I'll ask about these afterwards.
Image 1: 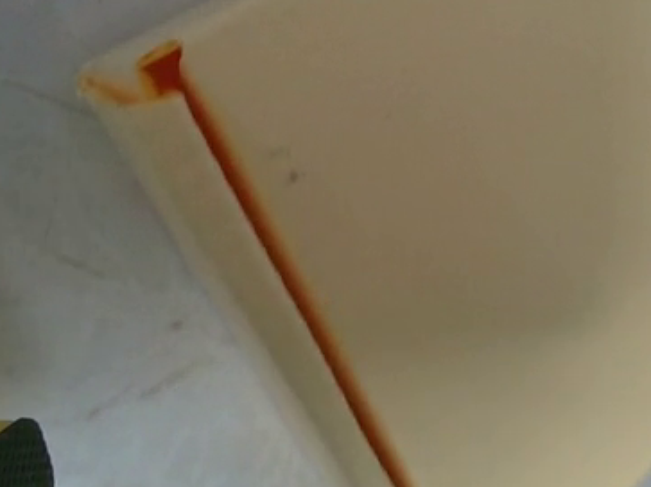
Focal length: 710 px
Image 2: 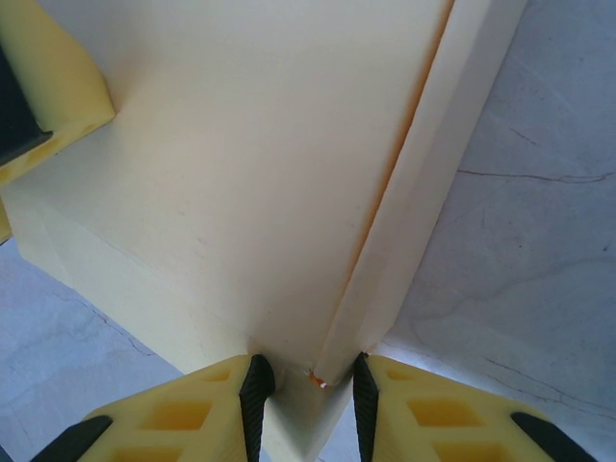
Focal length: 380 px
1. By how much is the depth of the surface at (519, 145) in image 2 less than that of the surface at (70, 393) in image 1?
0.025 m
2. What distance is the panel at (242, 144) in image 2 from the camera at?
0.084 m
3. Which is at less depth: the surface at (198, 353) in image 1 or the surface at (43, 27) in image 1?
the surface at (43, 27) in image 1
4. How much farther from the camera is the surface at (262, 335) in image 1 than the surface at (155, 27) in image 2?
0.038 m
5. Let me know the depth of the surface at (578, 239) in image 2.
0.086 m
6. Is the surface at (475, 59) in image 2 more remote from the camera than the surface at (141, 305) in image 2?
nope
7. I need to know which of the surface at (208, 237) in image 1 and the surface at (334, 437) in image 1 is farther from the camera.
the surface at (334, 437) in image 1
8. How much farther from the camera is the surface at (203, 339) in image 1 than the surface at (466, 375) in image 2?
0.022 m
